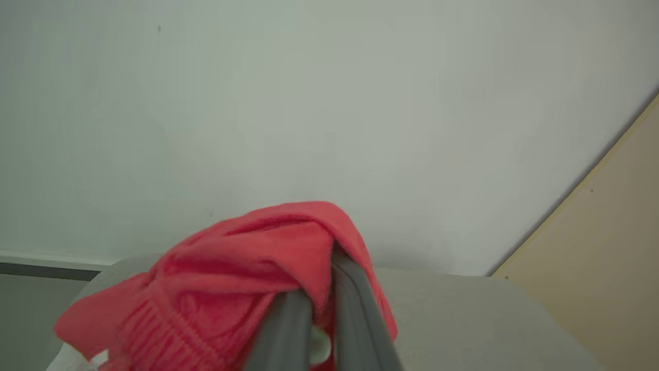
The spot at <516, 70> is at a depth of 53.0 cm.
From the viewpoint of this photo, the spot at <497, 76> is 52.7 cm away.
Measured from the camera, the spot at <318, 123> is 49.8 cm away.
